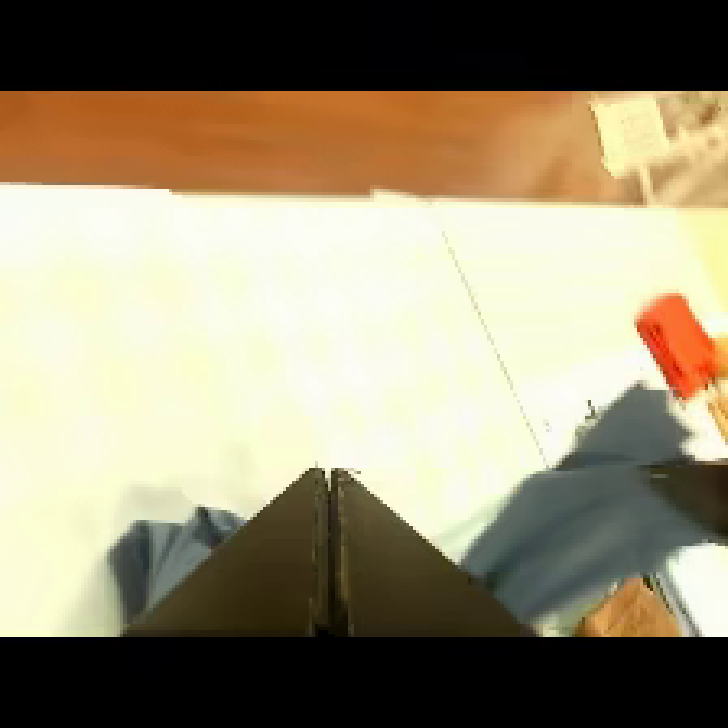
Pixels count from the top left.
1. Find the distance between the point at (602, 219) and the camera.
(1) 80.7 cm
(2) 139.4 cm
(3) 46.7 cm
(2) 139.4 cm
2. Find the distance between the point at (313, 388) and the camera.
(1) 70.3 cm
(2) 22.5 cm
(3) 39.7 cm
(1) 70.3 cm
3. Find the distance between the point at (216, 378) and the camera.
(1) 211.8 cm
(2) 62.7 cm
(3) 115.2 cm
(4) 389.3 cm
(2) 62.7 cm
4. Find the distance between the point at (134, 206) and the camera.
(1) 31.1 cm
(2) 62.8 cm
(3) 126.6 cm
(2) 62.8 cm
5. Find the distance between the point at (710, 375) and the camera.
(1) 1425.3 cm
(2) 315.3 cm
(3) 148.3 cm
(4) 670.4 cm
(3) 148.3 cm
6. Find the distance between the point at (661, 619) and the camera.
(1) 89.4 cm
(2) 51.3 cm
(1) 89.4 cm
